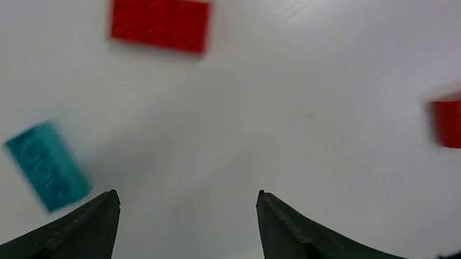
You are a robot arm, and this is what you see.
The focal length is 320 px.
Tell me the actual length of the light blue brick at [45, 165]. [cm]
6.3 centimetres.
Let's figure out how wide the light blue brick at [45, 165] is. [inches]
Roughly 1.4 inches.
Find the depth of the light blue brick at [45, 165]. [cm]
Close to 23.6 centimetres.
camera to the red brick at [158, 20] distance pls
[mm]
197 millimetres or so.
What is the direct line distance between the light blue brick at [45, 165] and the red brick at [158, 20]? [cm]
Looks like 13.1 centimetres.
